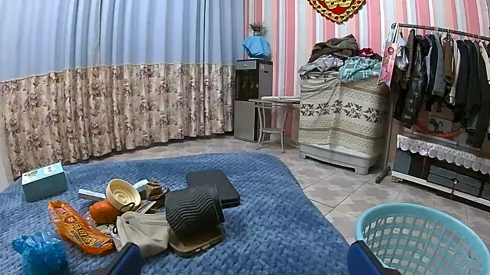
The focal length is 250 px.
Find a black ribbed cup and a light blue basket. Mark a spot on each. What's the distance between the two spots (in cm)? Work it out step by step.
Black ribbed cup: pixel (193, 210), depth ≈ 31.9 cm
Light blue basket: pixel (439, 255), depth ≈ 34.2 cm
Difference across the image ≈ 44.8 cm
Depth difference = 34.2 - 31.9 = 2.3 cm
Distance = sqrt(difference across the image^2 + depth difference^2) = sqrt(44.8^2 + 2.3^2) = 44.9 cm
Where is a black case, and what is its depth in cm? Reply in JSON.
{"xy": [230, 197], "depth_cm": 42.1}
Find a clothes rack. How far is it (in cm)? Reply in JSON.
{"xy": [396, 27], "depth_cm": 154.8}
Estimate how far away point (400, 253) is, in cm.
40.8
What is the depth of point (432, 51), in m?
1.29
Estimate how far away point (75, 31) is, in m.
1.72
